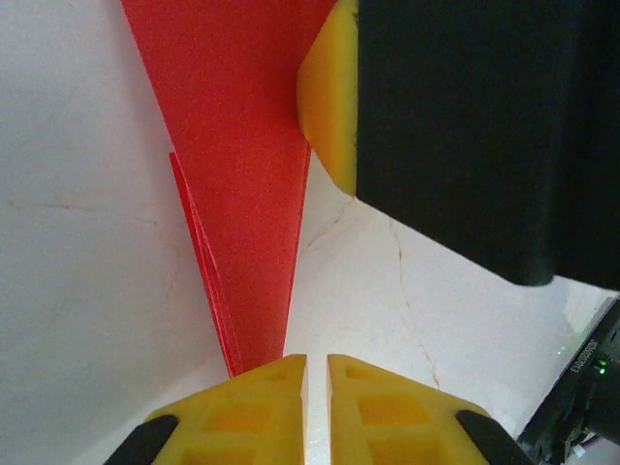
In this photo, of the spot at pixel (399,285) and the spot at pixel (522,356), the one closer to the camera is the spot at pixel (399,285).
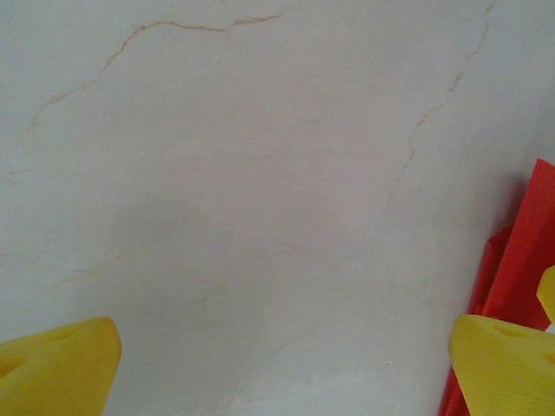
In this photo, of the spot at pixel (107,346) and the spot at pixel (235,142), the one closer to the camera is the spot at pixel (107,346).
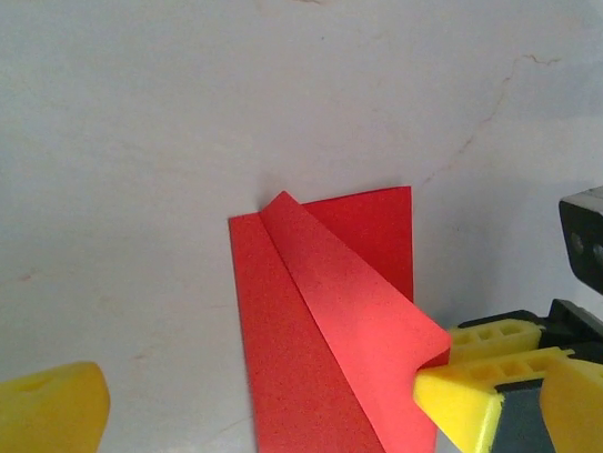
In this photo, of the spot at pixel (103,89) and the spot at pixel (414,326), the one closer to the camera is the spot at pixel (103,89).
